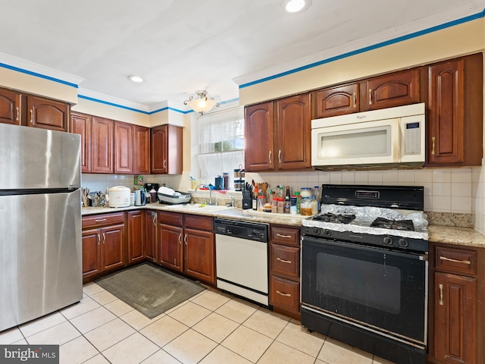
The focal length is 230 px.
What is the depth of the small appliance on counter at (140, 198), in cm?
349.2
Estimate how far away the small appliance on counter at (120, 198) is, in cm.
316.0
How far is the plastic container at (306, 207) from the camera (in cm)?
231.6
